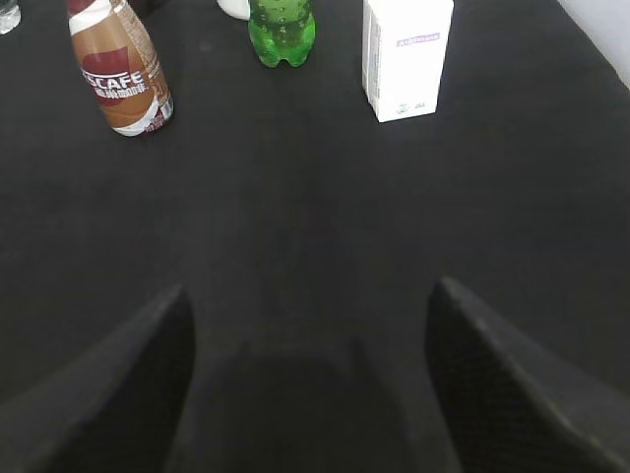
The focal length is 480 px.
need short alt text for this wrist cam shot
A few drinks and containers stand along the far side of a black surface, with blurry dark gripper fingers in the foreground.
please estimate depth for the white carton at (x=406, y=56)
Its depth is about 12.9 inches.
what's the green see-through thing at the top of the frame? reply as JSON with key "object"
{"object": "bottle"}
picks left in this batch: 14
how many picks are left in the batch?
There are 14 picks left in this batch.
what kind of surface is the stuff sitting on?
The items are on a plain black surface that looks like a tabletop.
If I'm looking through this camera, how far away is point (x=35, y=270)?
Estimated at 12.4 inches.
